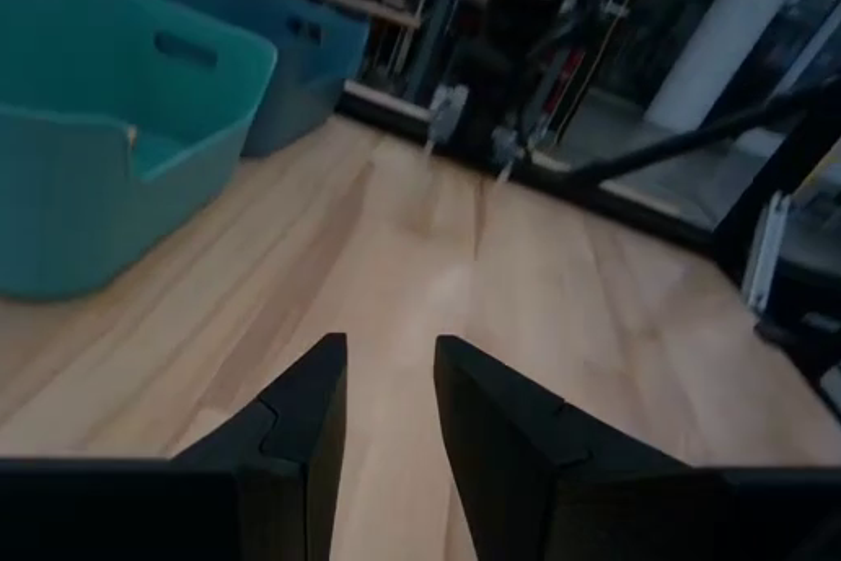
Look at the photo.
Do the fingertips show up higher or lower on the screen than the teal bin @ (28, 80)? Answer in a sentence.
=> The fingertips are lower in the picture.
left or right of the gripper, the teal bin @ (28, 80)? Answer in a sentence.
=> In this image, the teal bin @ (28, 80) sits on the gripper's left.
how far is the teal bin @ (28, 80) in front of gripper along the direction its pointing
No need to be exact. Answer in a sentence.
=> Along the gripper's pointing direction, the teal bin @ (28, 80) lies ahead of the fingertips by 13 inches.
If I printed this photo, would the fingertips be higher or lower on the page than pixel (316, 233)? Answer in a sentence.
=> The fingertips are lower in the photo.
